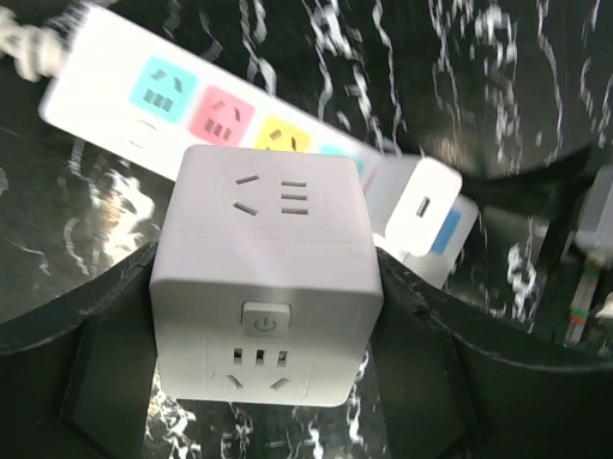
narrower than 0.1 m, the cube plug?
Yep
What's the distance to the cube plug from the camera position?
0.118 m
